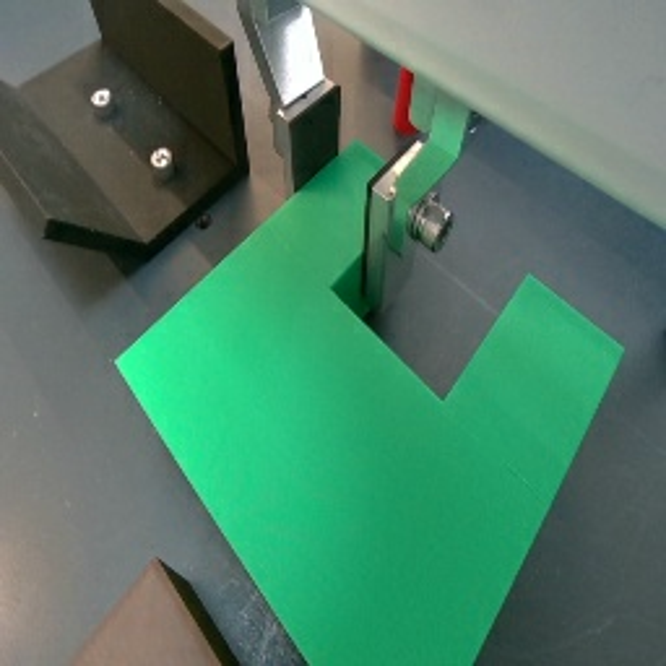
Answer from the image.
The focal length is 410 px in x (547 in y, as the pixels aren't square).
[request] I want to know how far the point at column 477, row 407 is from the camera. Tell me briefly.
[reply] About 10.9 centimetres from the camera.
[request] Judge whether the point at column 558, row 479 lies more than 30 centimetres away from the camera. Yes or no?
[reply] No
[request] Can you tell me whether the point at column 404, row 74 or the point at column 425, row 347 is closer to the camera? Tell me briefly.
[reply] Should be the point at column 425, row 347.
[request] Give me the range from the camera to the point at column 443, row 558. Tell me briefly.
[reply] 9.4 centimetres, roughly.
